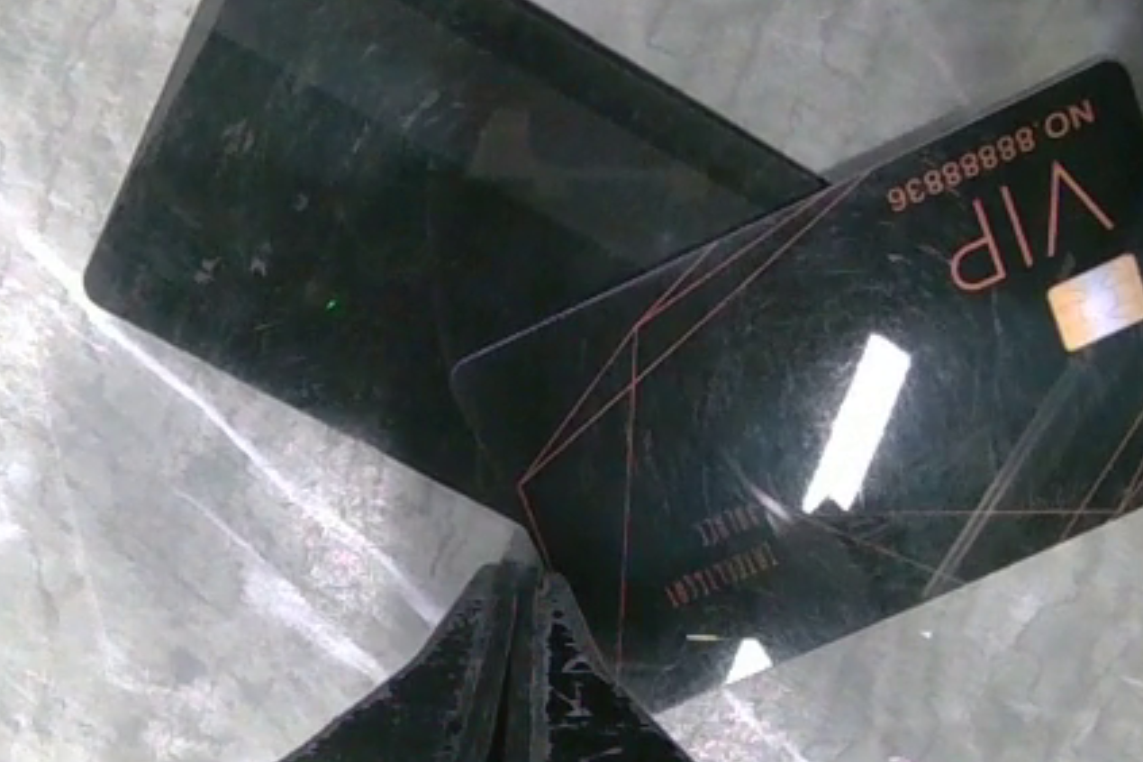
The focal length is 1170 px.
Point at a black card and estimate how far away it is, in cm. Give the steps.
Pixel: (852, 409)
Opposite edges: (781, 212), (953, 585)
Apparent size = √((953 - 781)² + (585 - 212)²) = 411 px
Real size ≈ 5.3 cm
Depth = focal length × real size / apparent size = 1170 × 5.3 / 411 = 15.1 cm
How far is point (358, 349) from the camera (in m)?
0.14
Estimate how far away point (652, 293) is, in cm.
13.9
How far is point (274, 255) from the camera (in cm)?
13.8
